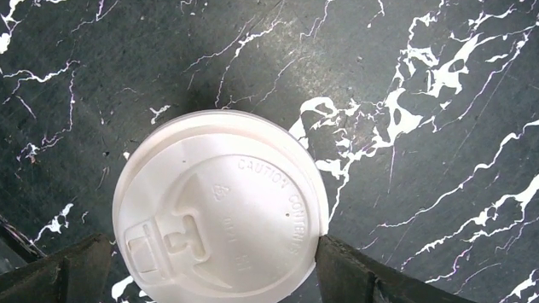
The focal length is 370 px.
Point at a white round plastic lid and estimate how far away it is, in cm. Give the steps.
Position in the image: (222, 204)
Edge pixels: (118, 241), (323, 186)
Apparent size = √((323 − 118)² + (241 − 186)²) = 212 px
True size ≈ 8.3 cm
Distance = focal length × true size / apparent size = 370 × 8.3 / 212 = 14.5 cm
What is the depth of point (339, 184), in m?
0.241
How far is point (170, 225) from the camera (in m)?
0.140
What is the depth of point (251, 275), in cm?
14.9
